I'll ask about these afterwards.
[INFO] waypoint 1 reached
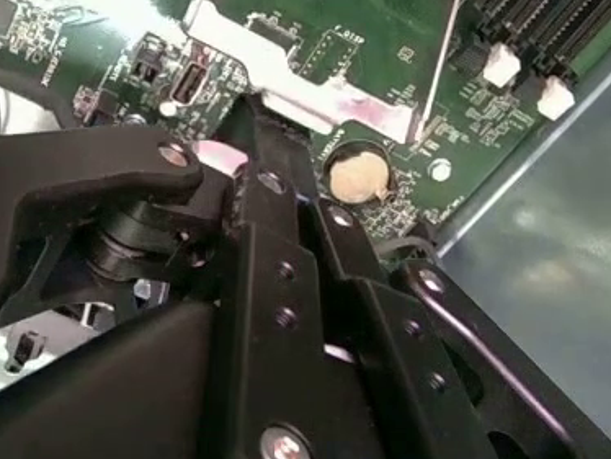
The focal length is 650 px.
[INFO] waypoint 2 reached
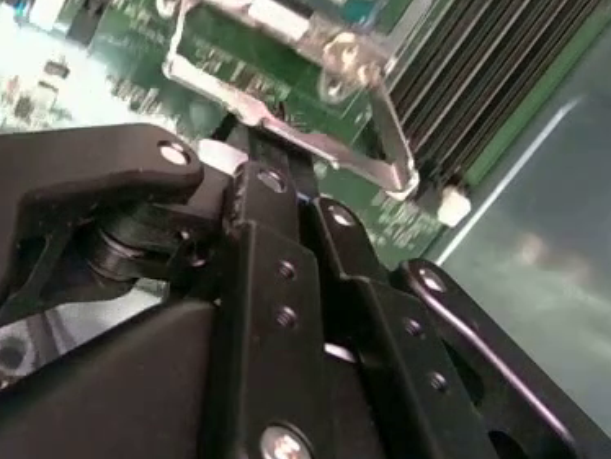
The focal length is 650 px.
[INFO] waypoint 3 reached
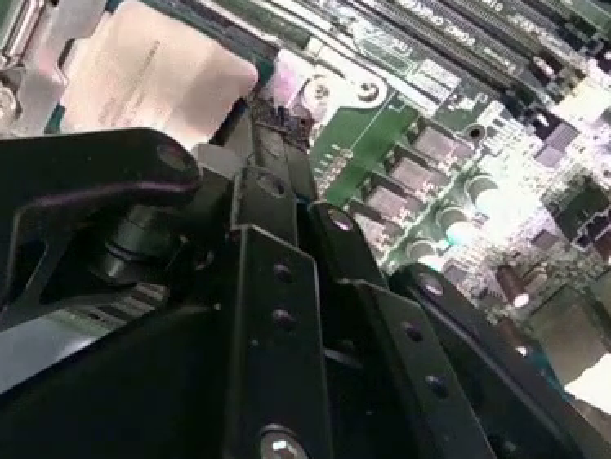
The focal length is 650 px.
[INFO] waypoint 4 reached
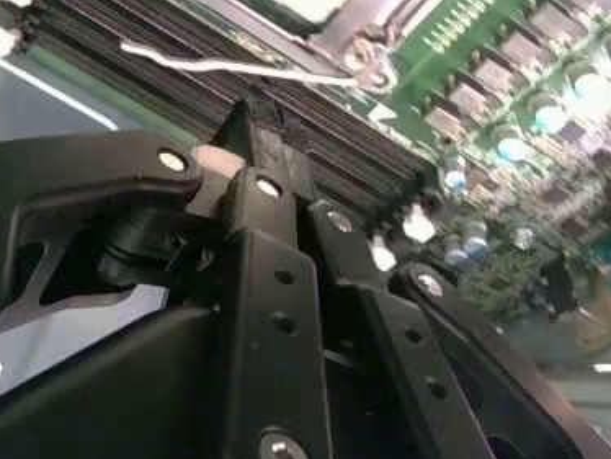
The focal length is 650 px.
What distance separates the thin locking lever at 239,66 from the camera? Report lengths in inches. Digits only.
7.8
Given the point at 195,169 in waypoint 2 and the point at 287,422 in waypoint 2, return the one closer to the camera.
point at 287,422 in waypoint 2
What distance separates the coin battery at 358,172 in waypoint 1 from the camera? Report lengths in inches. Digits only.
8.4
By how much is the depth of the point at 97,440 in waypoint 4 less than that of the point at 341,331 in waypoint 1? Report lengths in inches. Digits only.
1.6
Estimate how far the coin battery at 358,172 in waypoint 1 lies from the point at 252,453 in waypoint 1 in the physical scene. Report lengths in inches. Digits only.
6.2
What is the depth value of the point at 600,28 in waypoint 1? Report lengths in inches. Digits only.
7.6
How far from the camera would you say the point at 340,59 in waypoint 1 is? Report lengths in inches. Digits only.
7.6
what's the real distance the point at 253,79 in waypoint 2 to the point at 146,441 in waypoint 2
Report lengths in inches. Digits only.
5.7
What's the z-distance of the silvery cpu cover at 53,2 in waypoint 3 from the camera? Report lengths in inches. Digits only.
5.7
